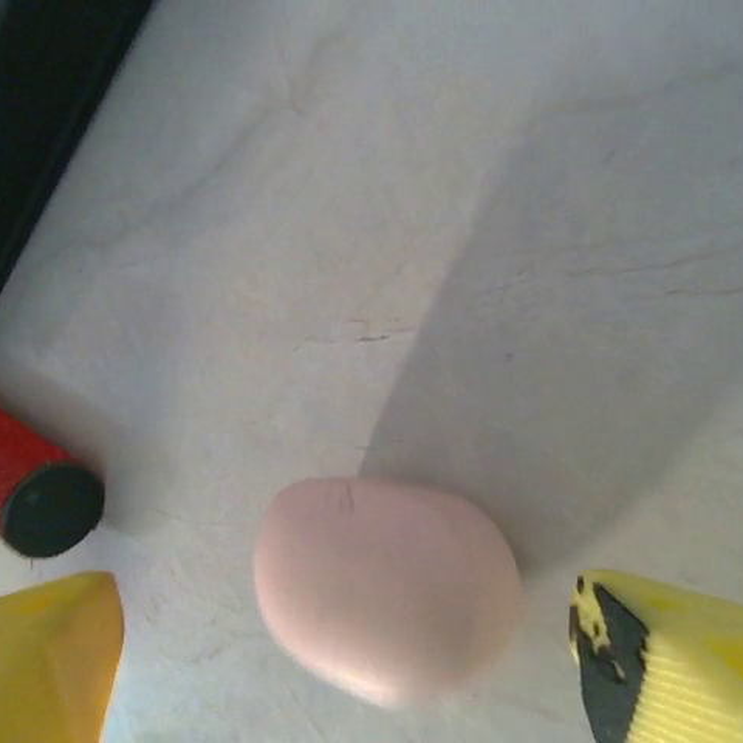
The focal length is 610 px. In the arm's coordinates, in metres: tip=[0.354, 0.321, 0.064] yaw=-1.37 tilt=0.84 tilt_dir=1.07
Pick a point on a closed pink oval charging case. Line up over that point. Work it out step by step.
Closed pink oval charging case: at (387, 588)
Going straight down, the gripper lands at: (423, 571)
Gap right in the image ~ -0.008 m
Gap up in the image ~ -0.004 m
Image right, in the arm's axes = (cos(yaw), sin(yaw)) = (cos(-1.37), sin(-1.37)) = (0.199, -0.980)
Image up, in the arm's axes = (-sin(yaw), cos(yaw)) = (0.980, 0.199)
Move = gap right * image right + gap up * image up = -0.008 * (0.199, -0.980) + (-0.004) * (0.980, 0.199) = (-0.006, 0.007) m
New position = tip + move = (0.354, 0.321) + (-0.006, 0.007) = (0.348, 0.328) m
Length of the move = sqrt((-0.006)**2 + 0.007**2) = 0.009 m
Lined up before the move (within 0.02 m)? 0.009 < 0.02, so yes
